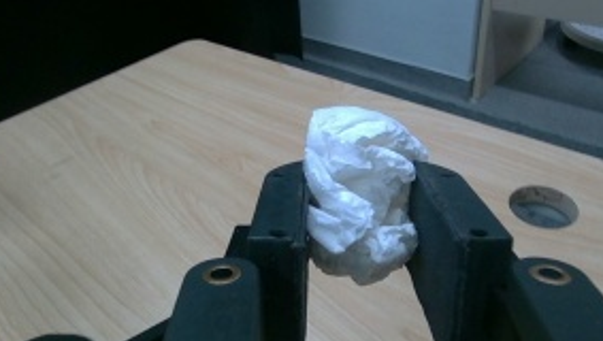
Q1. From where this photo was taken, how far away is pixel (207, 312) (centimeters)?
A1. 6.2 cm, roughly.

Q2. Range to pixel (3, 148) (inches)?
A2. Estimated at 20.2 in.

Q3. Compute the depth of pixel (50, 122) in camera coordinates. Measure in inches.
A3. It's 21.5 in away.

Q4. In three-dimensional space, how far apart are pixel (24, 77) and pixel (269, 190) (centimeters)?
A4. They're about 148.4 cm apart.

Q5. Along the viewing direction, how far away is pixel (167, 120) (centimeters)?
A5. 51.8 cm.

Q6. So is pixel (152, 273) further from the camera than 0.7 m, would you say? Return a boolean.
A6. false

